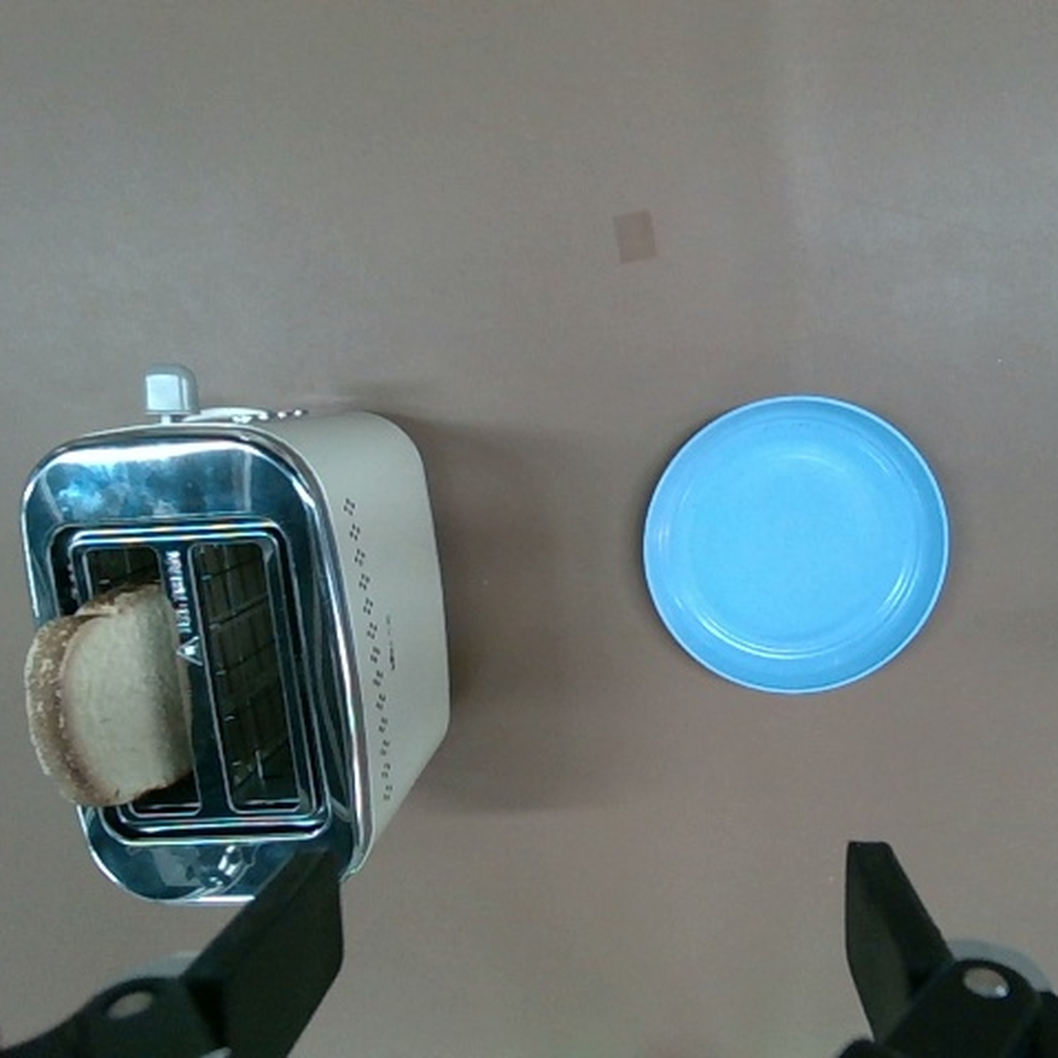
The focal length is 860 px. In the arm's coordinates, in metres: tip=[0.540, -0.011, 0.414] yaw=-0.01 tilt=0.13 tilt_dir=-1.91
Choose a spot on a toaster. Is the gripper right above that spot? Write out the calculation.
Toaster: pixel (281, 527)
Going straight down, the gripper lands at: (662, 504)
Offset right in the image ≈ -0.175 m
Offset up in the image ≈ 0.019 m, after correcting for the viewing angle (in raw pixels, the point is below the landing spot)
Image right, in the arm's axes = (cos(yaw), sin(yaw)) = (cos(-0.01), sin(-0.01)) = (1.000, -0.010)
Image up, in the arm's axes = (-sin(yaw), cos(yaw)) = (0.010, 1.000)
Move = offset right · image right + offset up · image up = -0.175 · (1.000, -0.010) + 0.019 · (0.010, 1.000) = (-0.175, 0.021) m
Target = tip + move = (0.540, -0.011) + (-0.175, 0.021) = (0.365, 0.010) m
Distance to move = √((-0.175)² + 0.021²) = 0.176 m
Lined up (within 0.02 m)? 0.176 ≥ 0.02, so no
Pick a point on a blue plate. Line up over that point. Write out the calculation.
Blue plate: pixel (794, 519)
Going straight down, the gripper lands at: (662, 504)
Offset right in the image ≈ 0.087 m
Offset up in the image ≈ -0.012 m
Image right, in the arm's axes = (cos(yaw), sin(yaw)) = (cos(-0.01), sin(-0.01)) = (1.000, -0.010)
Image up, in the arm's axes = (-sin(yaw), cos(yaw)) = (0.010, 1.000)
Move = offset right · image right + offset up · image up = 0.087 · (1.000, -0.010) + (-0.012) · (0.010, 1.000) = (0.087, -0.013) m
Target = tip + move = (0.540, -0.011) + (0.087, -0.013) = (0.627, -0.024) m
Distance to move = √(0.087² + (-0.013)²) = 0.088 m
Lined up before the move (within 0.02 m)? 0.088 ≥ 0.02, so no
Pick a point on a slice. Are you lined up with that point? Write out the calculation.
Slice: pixel (104, 673)
Going straight down, the gripper lands at: (662, 504)
Offset right in the image ≈ -0.255 m
Offset up in the image ≈ -0.044 m
Image right, in the arm's axes = (cos(yaw), sin(yaw)) = (cos(-0.01), sin(-0.01)) = (1.000, -0.010)
Image up, in the arm's axes = (-sin(yaw), cos(yaw)) = (0.010, 1.000)
Move = offset right · image right + offset up · image up = -0.255 · (1.000, -0.010) + (-0.044) · (0.010, 1.000) = (-0.255, -0.041) m
Target = tip + move = (0.540, -0.011) + (-0.255, -0.041) = (0.285, -0.052) m
Distance to move = √((-0.255)² + (-0.041)²) = 0.258 m
Lined up (within 0.02 m)? 0.258 ≥ 0.02, so no
